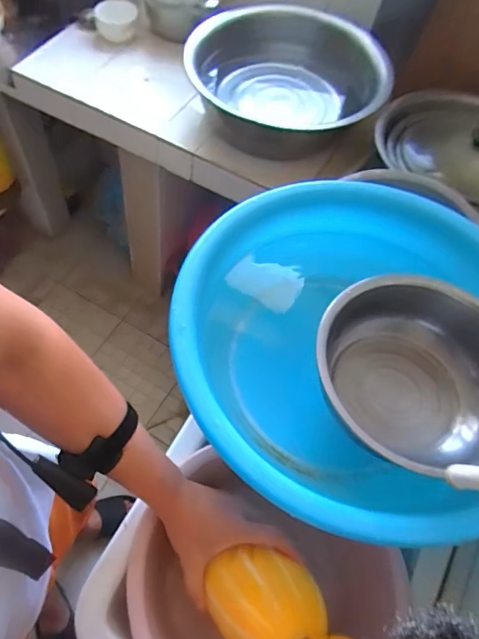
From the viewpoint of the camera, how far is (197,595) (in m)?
0.437

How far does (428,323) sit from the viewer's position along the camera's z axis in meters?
0.514

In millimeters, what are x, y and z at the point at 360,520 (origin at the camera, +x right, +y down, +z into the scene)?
(106, 183, 392)

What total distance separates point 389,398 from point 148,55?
99.1 cm

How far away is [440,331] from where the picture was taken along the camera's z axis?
507 mm

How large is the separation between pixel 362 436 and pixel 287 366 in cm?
19.7

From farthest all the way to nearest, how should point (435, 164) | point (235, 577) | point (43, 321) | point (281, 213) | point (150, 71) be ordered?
point (150, 71)
point (435, 164)
point (281, 213)
point (235, 577)
point (43, 321)

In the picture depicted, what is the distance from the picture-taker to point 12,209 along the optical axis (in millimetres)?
1465

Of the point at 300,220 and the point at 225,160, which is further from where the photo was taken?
the point at 225,160

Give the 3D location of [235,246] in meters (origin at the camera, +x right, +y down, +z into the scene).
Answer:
(-0.010, -0.092, 0.569)

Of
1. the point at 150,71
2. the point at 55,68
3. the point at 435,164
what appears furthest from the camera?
the point at 55,68

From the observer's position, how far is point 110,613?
1.438ft

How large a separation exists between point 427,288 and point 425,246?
117 mm

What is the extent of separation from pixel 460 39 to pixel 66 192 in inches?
46.92

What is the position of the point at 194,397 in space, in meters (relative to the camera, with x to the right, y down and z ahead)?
(-0.047, 0.079, 0.423)

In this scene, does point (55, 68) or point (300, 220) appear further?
point (55, 68)

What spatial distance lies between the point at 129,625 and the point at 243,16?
43.70 inches

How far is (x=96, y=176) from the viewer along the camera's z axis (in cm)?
133.6

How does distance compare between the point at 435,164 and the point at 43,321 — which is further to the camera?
the point at 435,164

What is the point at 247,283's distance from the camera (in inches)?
23.33

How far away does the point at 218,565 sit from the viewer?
1.436 ft

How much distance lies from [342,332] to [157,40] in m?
0.944

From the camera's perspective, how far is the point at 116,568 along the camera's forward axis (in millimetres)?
461
